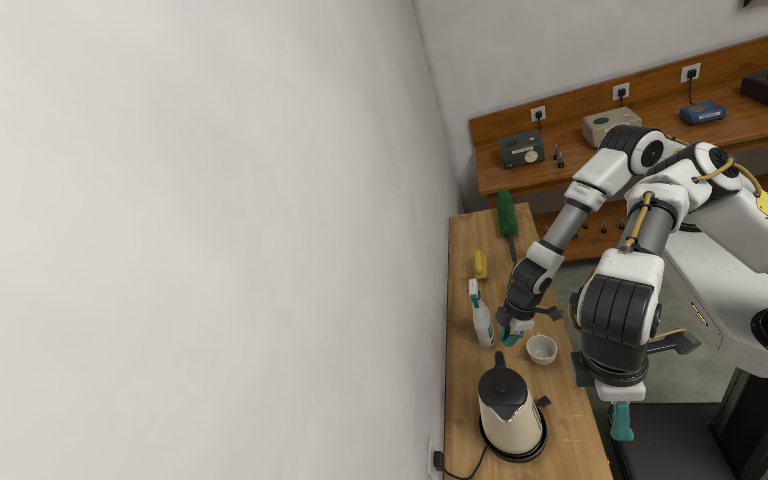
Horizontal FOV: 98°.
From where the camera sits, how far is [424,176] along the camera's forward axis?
143.4 cm

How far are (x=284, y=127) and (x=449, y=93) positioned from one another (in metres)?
2.00

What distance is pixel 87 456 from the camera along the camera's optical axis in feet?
0.71

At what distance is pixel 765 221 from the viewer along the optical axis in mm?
476

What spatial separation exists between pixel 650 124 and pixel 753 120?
38.8 cm

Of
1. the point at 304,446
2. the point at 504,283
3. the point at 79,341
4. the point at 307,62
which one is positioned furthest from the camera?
the point at 504,283

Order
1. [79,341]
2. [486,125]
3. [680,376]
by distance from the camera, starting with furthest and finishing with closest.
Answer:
[486,125] > [680,376] > [79,341]

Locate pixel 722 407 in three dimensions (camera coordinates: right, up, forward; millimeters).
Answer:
(1175, -581, 1171)

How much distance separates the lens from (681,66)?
1911 millimetres

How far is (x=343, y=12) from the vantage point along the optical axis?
0.82m

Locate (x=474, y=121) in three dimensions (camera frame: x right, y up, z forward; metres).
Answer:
(0.612, 0.802, 2.283)

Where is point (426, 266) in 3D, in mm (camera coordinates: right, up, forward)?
(149, -93, 1187)

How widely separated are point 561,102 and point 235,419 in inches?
95.68

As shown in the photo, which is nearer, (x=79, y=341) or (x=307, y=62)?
(x=79, y=341)

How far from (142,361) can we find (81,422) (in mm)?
48

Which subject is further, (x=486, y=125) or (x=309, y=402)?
(x=486, y=125)

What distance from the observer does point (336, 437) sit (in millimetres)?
482

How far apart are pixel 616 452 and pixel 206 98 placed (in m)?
1.91

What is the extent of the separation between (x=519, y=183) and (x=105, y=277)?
188.3 centimetres

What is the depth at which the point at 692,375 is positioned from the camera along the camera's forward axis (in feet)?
5.36

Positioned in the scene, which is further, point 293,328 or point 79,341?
point 293,328

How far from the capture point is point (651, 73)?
1.95 meters

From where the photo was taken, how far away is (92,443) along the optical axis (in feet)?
0.72
